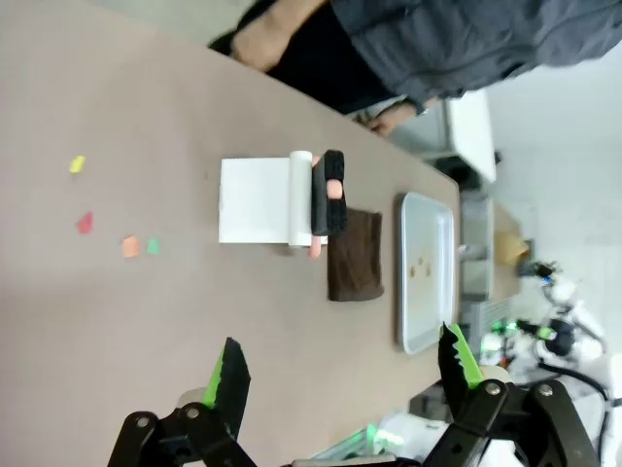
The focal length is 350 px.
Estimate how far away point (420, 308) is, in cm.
82.6
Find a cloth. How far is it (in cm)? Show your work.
Location: (355, 274)
Opposite edges: (355, 209), (355, 301)
Apparent span = 301 - 209 = 92 px
True span ≈ 15.8 cm
Depth = focal length * true span / apparent span = 350 * 15.8 / 92 = 60.1 cm
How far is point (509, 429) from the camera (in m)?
0.09
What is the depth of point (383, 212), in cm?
69.2
